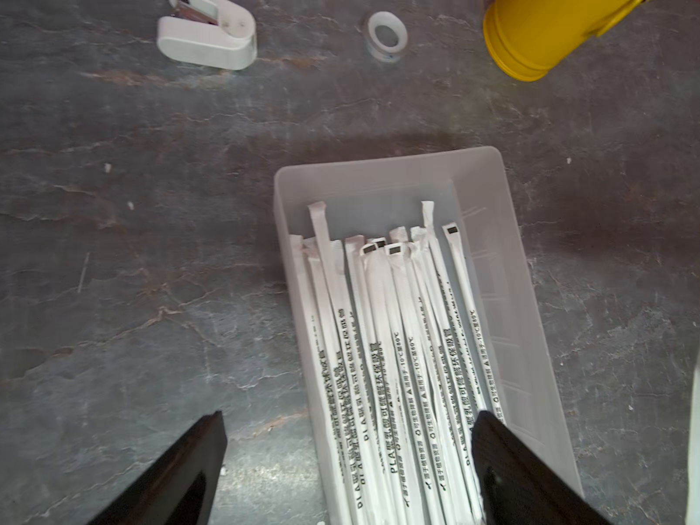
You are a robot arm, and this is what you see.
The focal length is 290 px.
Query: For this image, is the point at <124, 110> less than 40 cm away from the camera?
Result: Yes
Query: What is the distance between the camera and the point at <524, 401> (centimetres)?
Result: 24.7
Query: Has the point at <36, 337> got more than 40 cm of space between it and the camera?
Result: No
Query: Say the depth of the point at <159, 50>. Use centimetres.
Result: 22.4
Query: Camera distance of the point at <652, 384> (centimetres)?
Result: 31.9
